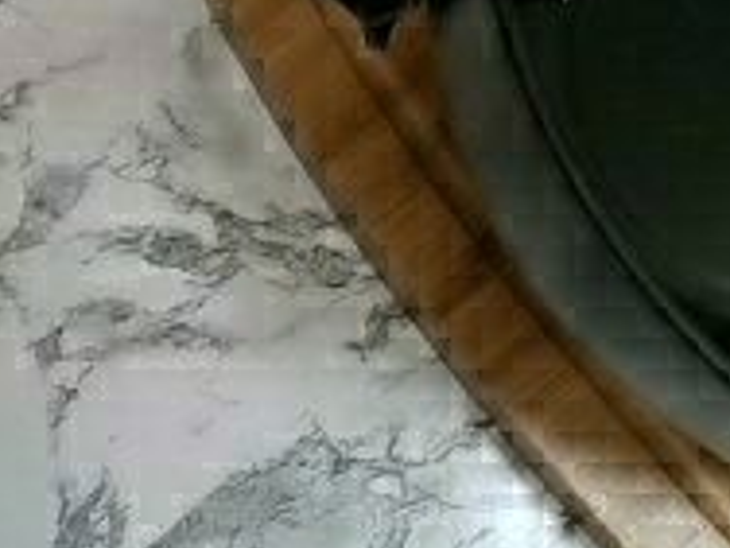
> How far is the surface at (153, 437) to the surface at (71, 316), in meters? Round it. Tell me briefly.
They're about 0.03 m apart.
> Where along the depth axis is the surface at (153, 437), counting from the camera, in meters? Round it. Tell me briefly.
Somewhere near 0.24 m.
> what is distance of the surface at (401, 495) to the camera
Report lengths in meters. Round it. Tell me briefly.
Its depth is about 0.24 m.
